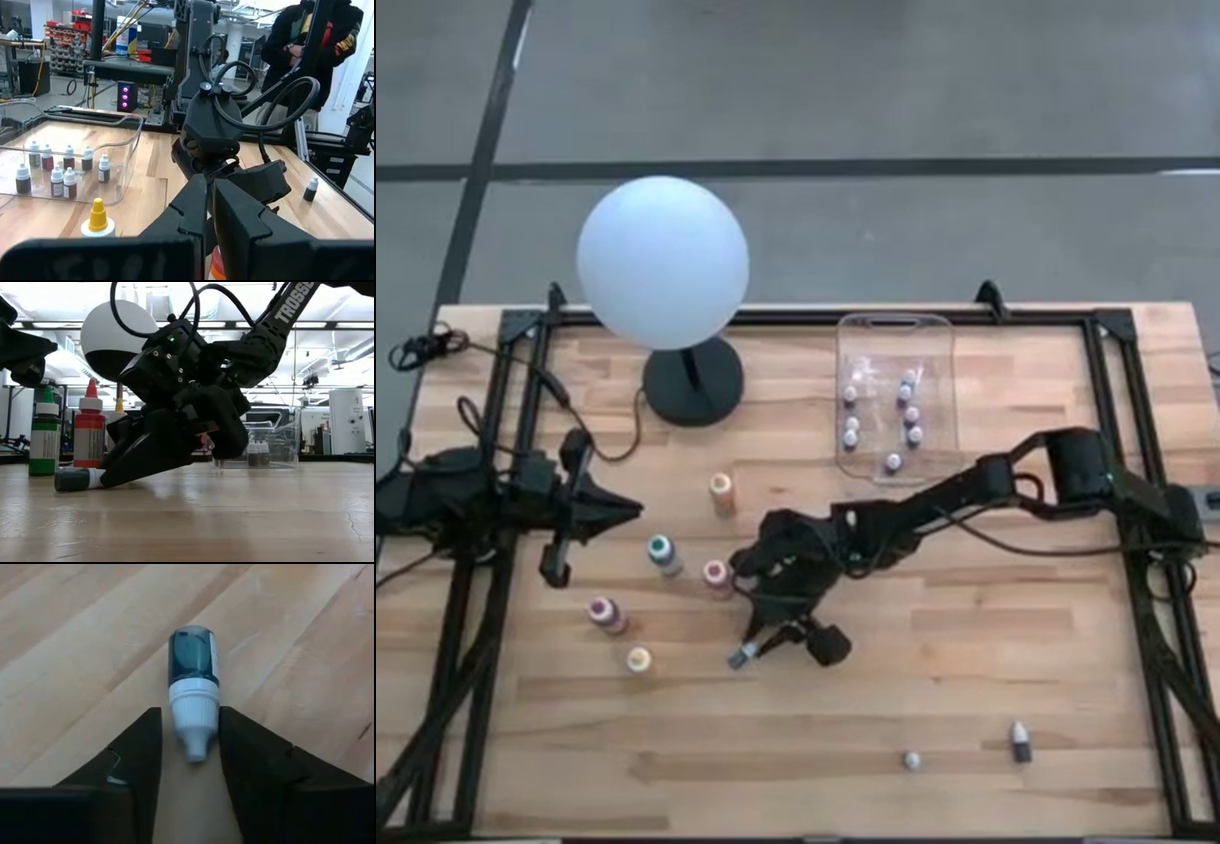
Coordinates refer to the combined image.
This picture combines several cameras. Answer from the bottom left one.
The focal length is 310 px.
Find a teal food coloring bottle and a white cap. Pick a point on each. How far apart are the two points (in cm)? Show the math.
Teal food coloring bottle: pixel (194, 659), depth ≈ 10.8 cm
White cap: pixel (194, 705), depth ≈ 10.0 cm
Difference across the image ≈ 1.5 cm
Depth difference = 10.8 − 10.0 = 0.8 cm
Total distance = √(difference across the image² + depth difference²) = √(1.5² + 0.8²) = 1.7 cm
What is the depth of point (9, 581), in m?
0.169
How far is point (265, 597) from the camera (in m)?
0.148
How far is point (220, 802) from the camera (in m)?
0.096
